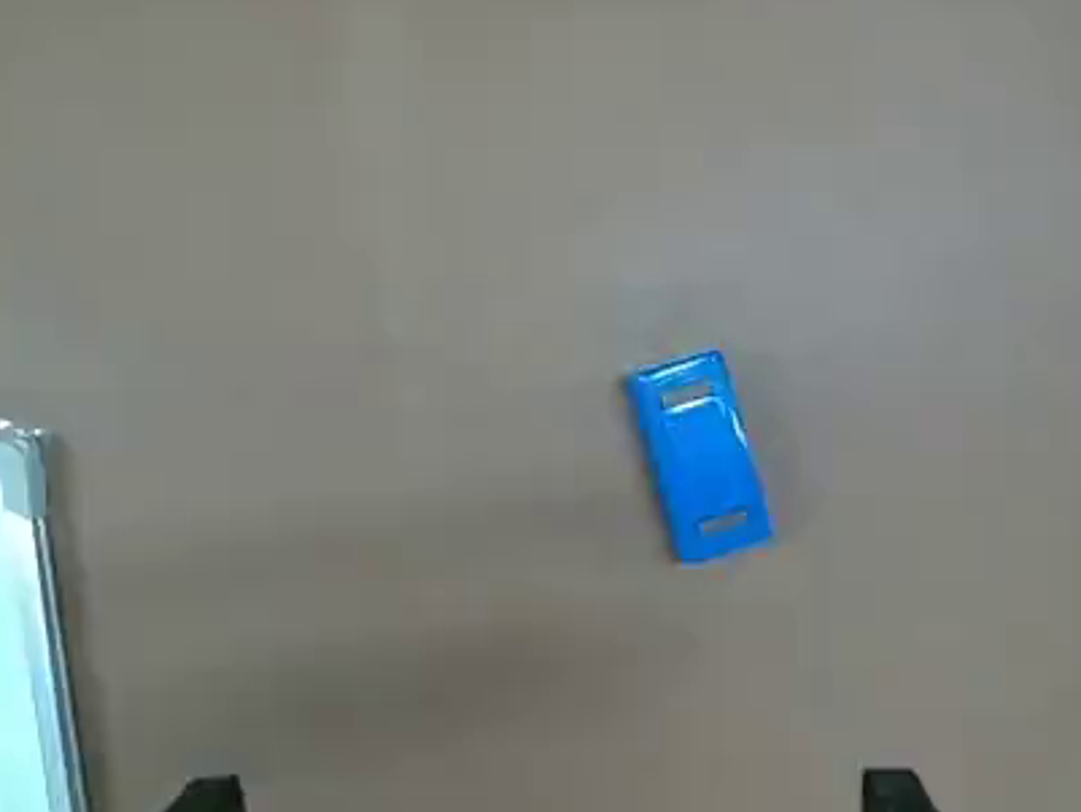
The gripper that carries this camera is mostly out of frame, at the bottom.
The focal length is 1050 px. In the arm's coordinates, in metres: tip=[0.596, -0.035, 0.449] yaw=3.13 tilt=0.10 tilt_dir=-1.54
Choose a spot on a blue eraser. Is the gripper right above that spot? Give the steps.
Blue eraser: pixel (686, 400)
Where the gripper would land: (612, 493)
Offset right in the image ≈ 0.040 m
Offset up in the image ≈ 0.052 m
Image right, in the arm's axes = (cos(yaw), sin(yaw)) = (cos(3.13), sin(3.13)) = (-1.000, 0.012)
Image up, in the arm's axes = (-sin(yaw), cos(yaw)) = (-0.012, -1.000)
Move = offset right × image right + offset up × image up = 0.040 × (-1.000, 0.012) + 0.052 × (-0.012, -1.000) = (-0.041, -0.052) m
Goal = tip + move = (0.596, -0.035) + (-0.041, -0.052) = (0.555, -0.087) m
Distance to move = √((-0.041)² + (-0.052)²) = 0.066 m
Lined up (within 0.02 m)? 0.066 ≥ 0.02, so no
